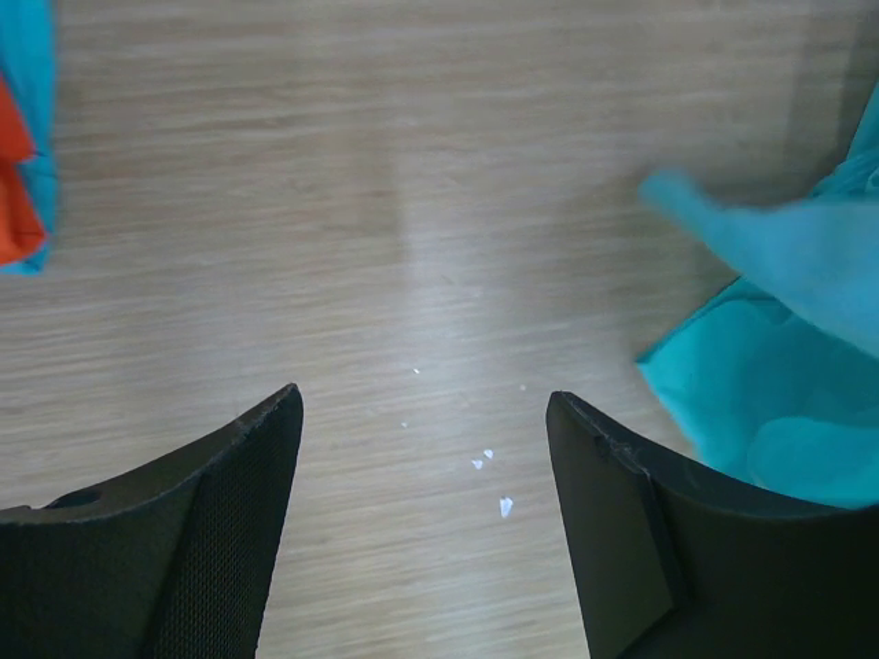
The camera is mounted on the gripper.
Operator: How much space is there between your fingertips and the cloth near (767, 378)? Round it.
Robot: 31 cm.
